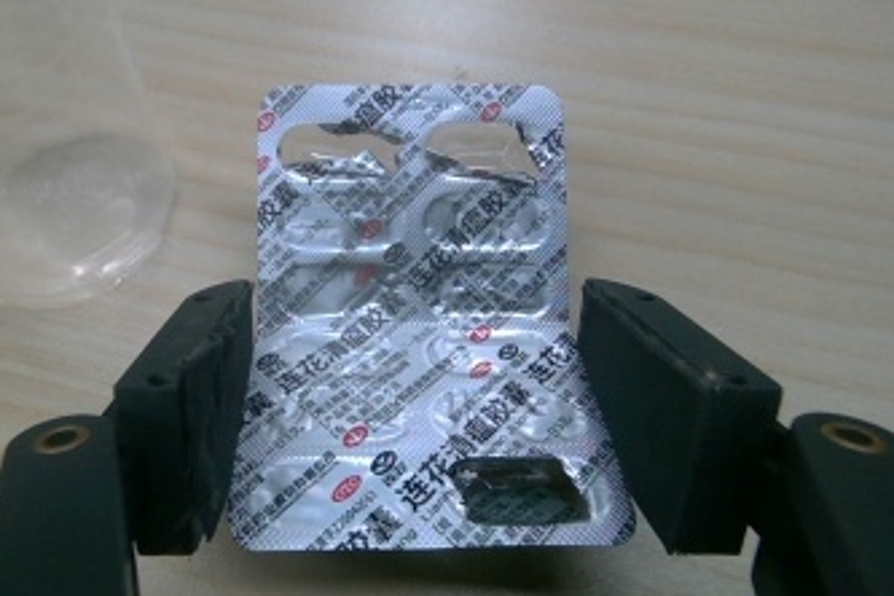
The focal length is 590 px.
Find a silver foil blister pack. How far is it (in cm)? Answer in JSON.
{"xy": [422, 436], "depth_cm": 7.7}
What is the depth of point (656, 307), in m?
0.079
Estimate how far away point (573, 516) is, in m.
0.073
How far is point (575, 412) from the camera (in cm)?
7.9
